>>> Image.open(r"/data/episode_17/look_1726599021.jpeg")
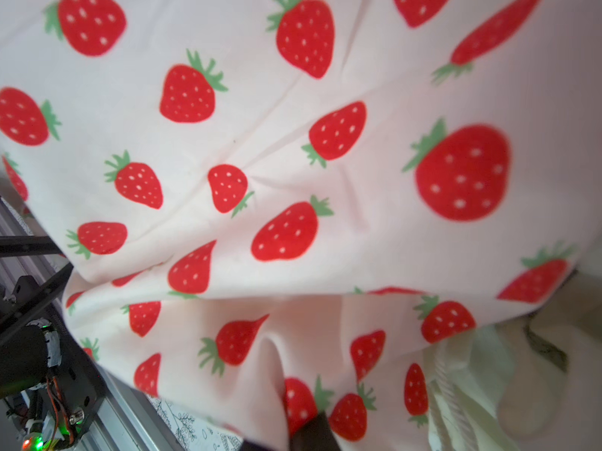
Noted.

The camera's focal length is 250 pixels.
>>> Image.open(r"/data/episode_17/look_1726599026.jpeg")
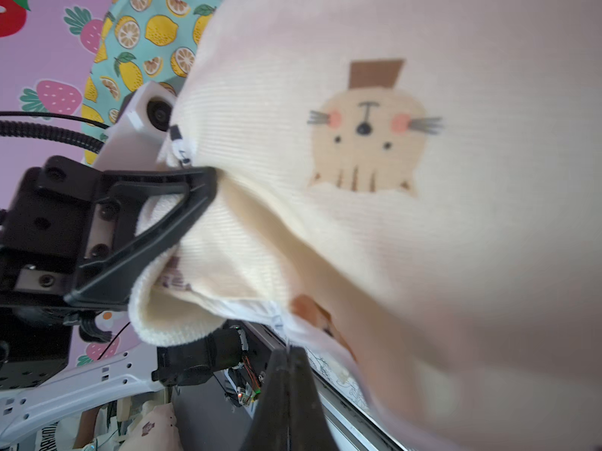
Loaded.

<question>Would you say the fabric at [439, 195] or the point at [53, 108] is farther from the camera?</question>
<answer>the point at [53, 108]</answer>
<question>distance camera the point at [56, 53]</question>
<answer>45.3 centimeters</answer>
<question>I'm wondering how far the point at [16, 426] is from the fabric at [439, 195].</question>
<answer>48.4 centimeters</answer>
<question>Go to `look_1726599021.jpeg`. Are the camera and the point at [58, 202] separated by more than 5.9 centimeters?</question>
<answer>yes</answer>
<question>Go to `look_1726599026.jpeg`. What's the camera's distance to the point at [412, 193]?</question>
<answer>7.1 centimeters</answer>
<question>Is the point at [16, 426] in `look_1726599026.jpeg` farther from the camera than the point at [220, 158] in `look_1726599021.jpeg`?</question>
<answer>yes</answer>
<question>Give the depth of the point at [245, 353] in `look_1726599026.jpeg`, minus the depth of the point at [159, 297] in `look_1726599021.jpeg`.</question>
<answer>34.6 centimeters</answer>
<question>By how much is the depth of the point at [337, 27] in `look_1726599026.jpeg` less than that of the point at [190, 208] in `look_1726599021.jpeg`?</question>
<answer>2.8 centimeters</answer>
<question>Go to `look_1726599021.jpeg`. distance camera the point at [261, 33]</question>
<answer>8.8 centimeters</answer>
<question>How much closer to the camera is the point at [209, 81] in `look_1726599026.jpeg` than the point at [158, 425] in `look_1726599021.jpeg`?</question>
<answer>13.0 centimeters</answer>
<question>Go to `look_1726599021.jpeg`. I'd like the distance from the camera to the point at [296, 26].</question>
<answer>8.7 centimeters</answer>
